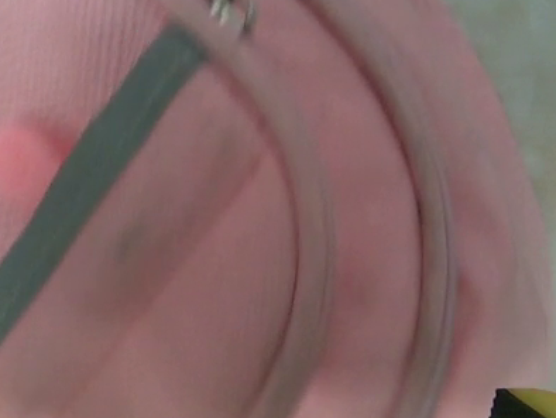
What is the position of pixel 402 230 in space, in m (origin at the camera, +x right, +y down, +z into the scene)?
(0.037, 0.006, 0.168)

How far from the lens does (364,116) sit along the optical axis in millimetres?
168

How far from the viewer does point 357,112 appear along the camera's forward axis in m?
0.17

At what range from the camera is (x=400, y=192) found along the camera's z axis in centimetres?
16.9

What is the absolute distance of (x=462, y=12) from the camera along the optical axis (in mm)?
207

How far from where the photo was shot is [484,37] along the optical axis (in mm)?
206

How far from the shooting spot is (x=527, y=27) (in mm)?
205

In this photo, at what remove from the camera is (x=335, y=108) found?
166 millimetres

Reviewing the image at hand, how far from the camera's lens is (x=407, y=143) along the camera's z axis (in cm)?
16.9

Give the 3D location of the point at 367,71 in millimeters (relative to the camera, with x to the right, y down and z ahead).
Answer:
(26, -41, 168)

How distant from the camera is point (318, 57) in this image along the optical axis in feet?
0.54
